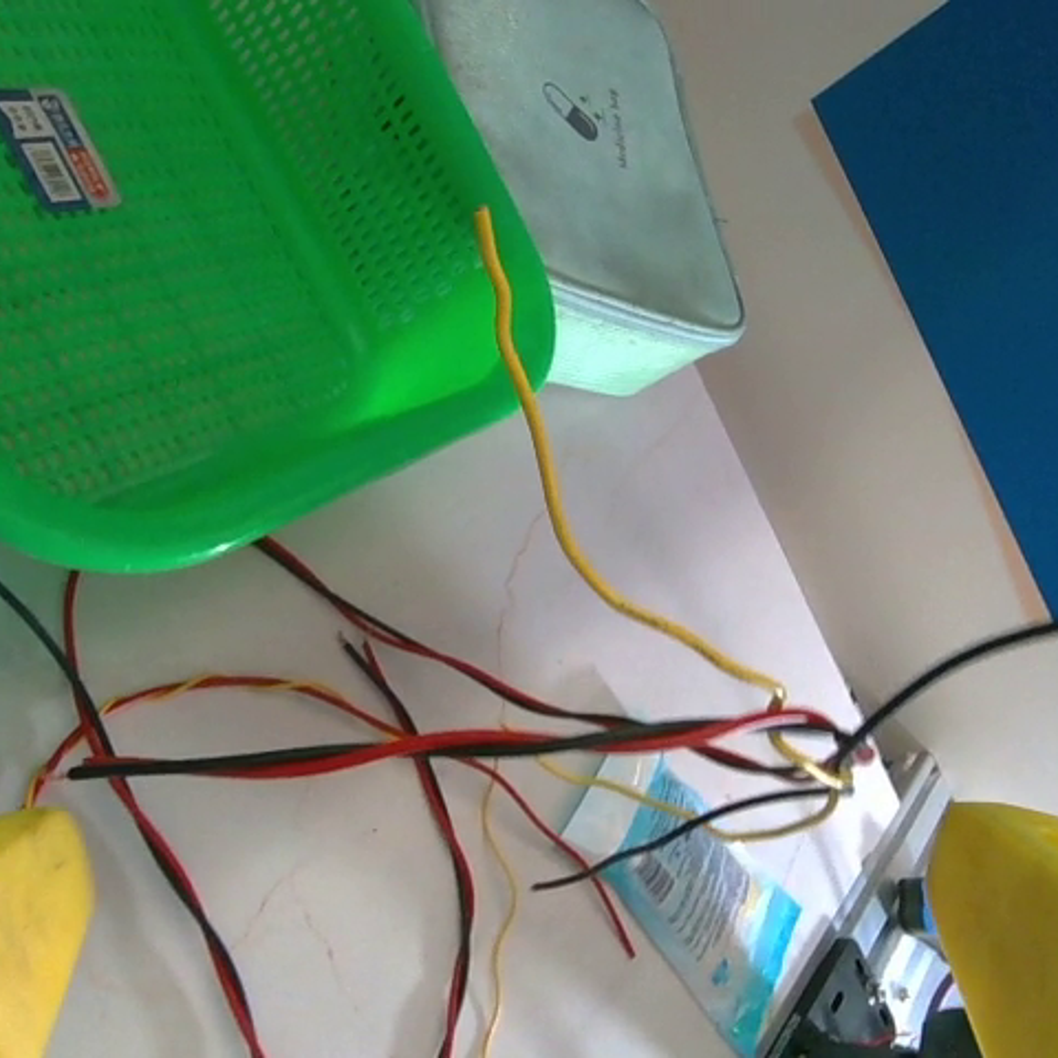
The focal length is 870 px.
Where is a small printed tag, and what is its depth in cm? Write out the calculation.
Position in the image: (38, 122)
Edges: (21, 89), (85, 210)
Size in the image = √((85 − 21)² + (210 − 89)²) = 137 px
Actual size ≈ 5.5 cm
Distance from the camera = focal length × actual size ÷ size in the image = 870 × 5.5 ÷ 137 = 34.9 cm
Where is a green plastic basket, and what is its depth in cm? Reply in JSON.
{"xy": [162, 373], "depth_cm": 35.8}
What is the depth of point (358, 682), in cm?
37.9
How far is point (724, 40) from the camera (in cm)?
63.5
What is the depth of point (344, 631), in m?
0.382
